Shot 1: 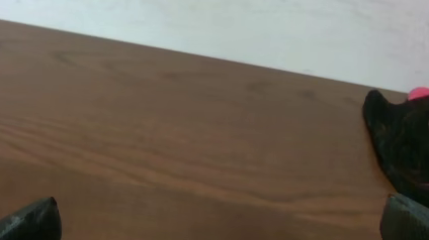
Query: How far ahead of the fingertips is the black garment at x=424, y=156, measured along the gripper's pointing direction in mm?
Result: roughly 270 millimetres
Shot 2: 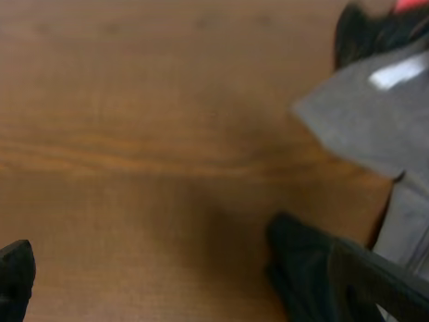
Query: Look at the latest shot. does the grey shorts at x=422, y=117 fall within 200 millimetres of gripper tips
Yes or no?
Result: no
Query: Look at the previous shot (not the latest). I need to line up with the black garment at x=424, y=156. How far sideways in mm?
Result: right 254 millimetres
